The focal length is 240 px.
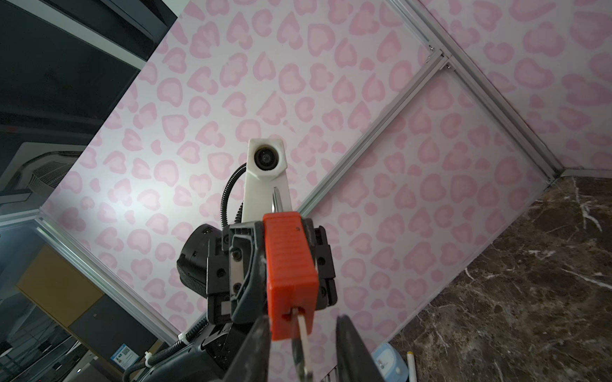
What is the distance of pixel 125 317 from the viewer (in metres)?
0.75

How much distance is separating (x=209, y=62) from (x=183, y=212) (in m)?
0.39

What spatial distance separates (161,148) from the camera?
25.23 inches

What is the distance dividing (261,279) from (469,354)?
526 mm

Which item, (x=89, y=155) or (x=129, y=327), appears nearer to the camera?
(x=89, y=155)

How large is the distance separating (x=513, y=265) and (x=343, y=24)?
647mm

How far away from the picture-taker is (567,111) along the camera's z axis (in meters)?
0.49

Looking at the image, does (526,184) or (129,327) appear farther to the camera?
(129,327)

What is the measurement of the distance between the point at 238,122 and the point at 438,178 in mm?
556

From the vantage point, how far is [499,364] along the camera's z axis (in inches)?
15.86

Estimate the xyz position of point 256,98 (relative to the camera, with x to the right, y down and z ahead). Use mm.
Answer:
(-132, -229, 624)

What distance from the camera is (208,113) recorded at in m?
0.63

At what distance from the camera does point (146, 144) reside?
0.64 m

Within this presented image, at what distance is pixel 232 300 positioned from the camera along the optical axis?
157 mm

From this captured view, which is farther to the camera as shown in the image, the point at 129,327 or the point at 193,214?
the point at 129,327

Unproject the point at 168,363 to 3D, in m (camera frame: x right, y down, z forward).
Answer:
(-0.190, 0.222, 0.315)

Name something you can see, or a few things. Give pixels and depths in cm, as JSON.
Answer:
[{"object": "silver key", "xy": [304, 342], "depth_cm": 9.1}]

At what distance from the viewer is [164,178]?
65.0 centimetres
